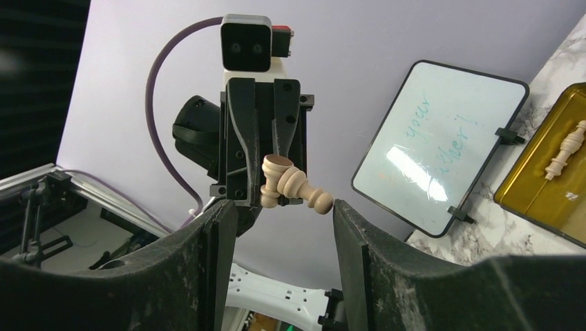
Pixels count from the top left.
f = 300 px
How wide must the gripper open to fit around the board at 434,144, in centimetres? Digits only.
20.5
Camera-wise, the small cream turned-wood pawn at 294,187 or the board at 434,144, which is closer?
small cream turned-wood pawn
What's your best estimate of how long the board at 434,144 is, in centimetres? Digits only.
29.6
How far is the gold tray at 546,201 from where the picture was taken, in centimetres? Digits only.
37.3
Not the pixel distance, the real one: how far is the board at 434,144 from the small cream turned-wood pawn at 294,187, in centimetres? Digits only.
48.3
